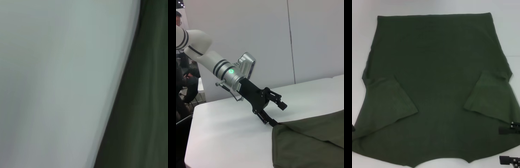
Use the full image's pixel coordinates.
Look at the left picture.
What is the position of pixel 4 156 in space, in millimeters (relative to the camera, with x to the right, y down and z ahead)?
(-30, 27, 160)

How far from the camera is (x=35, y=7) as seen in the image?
187 millimetres

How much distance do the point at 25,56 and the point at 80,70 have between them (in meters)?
0.047

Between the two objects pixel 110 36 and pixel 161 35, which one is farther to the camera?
pixel 161 35

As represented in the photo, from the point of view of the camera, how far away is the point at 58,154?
0.193 m

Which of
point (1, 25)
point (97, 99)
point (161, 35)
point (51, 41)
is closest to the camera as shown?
point (1, 25)

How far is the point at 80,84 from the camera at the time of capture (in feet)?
0.711

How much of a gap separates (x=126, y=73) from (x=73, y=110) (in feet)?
0.223

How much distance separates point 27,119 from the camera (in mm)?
175

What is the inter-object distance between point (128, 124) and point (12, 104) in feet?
0.343

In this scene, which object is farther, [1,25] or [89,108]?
[89,108]

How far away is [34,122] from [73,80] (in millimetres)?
39

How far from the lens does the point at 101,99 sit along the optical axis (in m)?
0.235

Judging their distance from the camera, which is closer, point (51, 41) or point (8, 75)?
point (8, 75)

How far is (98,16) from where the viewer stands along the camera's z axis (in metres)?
0.241

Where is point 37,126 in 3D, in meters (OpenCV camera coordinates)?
(-0.019, 0.018, 0.181)

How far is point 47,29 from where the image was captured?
194 mm

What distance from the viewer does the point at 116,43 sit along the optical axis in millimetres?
259

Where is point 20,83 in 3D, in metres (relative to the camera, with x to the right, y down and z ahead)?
(-0.026, 0.000, 0.173)

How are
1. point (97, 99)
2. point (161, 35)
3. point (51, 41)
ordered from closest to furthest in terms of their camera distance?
1. point (51, 41)
2. point (97, 99)
3. point (161, 35)

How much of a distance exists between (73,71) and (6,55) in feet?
0.171

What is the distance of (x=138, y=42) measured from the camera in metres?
0.283

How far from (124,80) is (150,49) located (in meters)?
0.037
